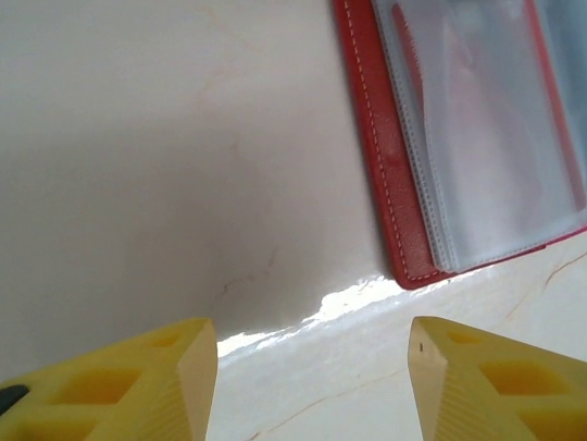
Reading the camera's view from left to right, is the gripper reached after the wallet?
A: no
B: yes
A
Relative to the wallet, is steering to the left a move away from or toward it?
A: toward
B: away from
B
